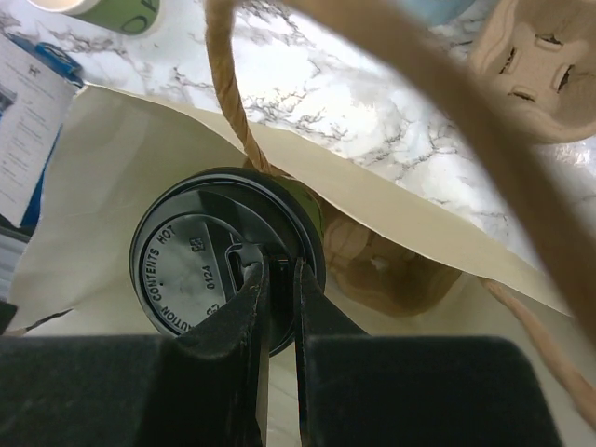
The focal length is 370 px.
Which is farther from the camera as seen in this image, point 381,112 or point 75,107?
point 381,112

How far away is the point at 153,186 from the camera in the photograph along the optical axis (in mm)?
185

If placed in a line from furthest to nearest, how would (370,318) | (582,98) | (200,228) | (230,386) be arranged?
(370,318) → (582,98) → (200,228) → (230,386)

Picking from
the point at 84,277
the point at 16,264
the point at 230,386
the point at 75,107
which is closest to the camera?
the point at 230,386

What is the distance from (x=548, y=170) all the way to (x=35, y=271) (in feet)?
1.292

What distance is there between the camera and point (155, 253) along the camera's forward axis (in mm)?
160

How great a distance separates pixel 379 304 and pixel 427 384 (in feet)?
1.066

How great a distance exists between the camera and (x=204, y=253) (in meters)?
0.156

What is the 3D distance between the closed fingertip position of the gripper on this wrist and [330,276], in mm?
199

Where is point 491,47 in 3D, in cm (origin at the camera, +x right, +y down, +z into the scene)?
(13.3, -12.5, 25.3)

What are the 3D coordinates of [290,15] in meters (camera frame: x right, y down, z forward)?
(-0.010, -0.208, 0.359)

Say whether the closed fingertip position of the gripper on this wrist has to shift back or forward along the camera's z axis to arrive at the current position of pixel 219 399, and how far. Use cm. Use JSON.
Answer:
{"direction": "back", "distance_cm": 9.5}

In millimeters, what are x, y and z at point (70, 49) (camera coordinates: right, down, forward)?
(-266, -203, 418)

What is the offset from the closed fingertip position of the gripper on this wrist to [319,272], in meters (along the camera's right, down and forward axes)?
(0.015, 0.001, 0.014)

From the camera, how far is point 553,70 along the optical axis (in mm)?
283

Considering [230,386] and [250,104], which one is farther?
[250,104]

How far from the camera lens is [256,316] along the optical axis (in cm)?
9.3

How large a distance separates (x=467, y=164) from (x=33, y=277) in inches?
13.61

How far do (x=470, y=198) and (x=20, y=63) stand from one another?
499mm

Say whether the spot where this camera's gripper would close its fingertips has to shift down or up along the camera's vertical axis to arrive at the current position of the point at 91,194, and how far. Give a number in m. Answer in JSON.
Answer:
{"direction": "up", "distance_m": 0.033}

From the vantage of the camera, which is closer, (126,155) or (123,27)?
(126,155)

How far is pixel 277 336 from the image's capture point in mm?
149

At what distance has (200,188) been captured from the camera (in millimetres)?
151

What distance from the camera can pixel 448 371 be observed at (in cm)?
3.2

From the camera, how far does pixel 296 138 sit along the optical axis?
356mm

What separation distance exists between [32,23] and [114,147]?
1.348 feet

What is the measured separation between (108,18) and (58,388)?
0.390 m
